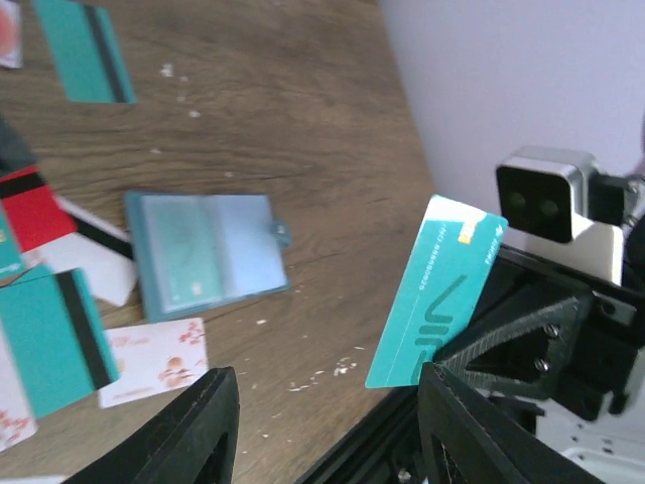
- Which lies at a shorter distance from the camera: the held card at (x=433, y=298) or the open blue-teal card holder at (x=207, y=254)?
= held card
- How much jaw opening does the open blue-teal card holder at (x=207, y=254) require? Measure in centimeters.
= 10.2
- Distance from the held card at (x=433, y=298) to the open blue-teal card holder at (x=207, y=254)? Measure in centimeters.
= 23.6
